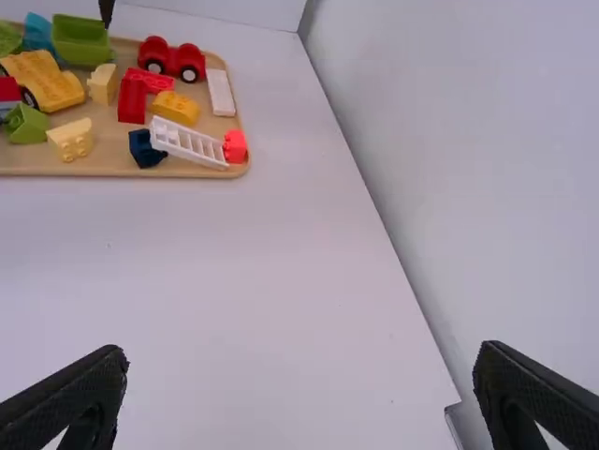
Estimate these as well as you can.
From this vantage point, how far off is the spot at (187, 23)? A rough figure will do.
65 cm or so.
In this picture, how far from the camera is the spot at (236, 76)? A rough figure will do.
About 61 cm.
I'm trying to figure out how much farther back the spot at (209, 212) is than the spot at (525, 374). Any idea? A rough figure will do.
I'd say 36 cm.
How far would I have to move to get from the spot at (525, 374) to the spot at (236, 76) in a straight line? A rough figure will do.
Close to 62 cm.
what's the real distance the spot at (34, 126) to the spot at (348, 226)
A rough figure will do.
About 39 cm.
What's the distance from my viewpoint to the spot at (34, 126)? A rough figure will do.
That's 40 cm.
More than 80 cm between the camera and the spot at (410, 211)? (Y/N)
N
